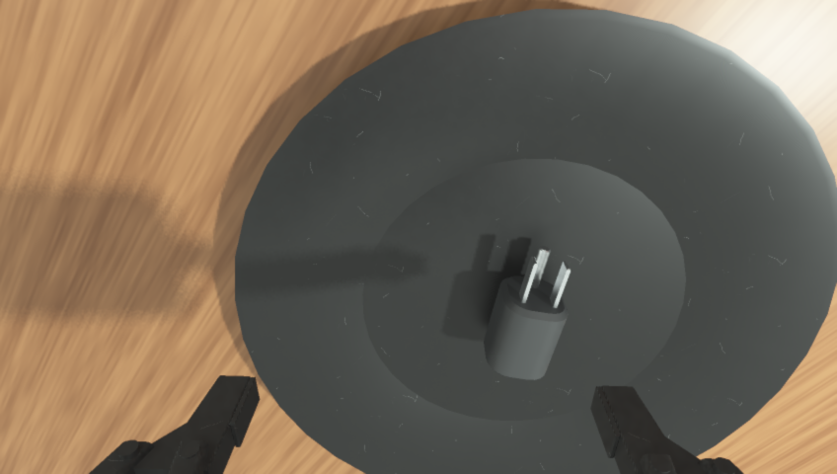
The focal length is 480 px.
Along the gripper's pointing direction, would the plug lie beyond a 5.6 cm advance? nope
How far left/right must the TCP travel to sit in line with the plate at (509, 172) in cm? right by 3.2
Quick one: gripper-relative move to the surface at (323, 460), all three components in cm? left by 5.9; down by 13.6; forward by 7.7
